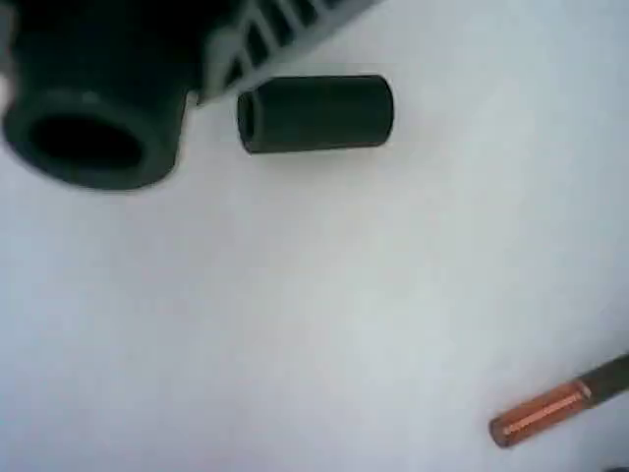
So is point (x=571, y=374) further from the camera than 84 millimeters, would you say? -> yes
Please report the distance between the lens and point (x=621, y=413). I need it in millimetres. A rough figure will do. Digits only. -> 192
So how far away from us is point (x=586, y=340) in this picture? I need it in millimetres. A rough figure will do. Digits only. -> 202
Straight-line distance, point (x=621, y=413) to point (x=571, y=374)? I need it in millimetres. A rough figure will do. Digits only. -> 24
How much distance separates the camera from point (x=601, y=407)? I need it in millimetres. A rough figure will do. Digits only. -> 195
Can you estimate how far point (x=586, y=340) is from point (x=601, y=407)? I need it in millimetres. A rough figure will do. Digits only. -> 29
